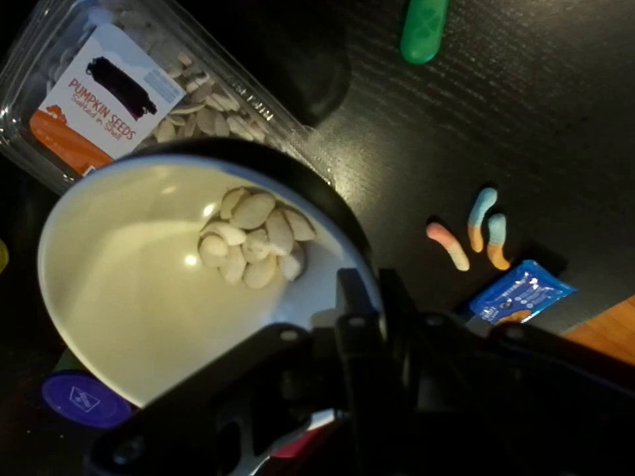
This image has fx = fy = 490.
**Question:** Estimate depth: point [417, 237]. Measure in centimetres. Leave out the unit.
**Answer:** 38.7

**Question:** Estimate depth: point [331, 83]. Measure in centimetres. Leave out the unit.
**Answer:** 31.3

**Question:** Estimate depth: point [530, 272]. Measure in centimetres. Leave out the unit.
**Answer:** 38.5

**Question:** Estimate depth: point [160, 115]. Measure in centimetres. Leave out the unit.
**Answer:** 25.5

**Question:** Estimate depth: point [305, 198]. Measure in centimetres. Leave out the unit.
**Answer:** 14.4

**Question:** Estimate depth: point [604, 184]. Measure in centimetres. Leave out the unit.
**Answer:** 34.7

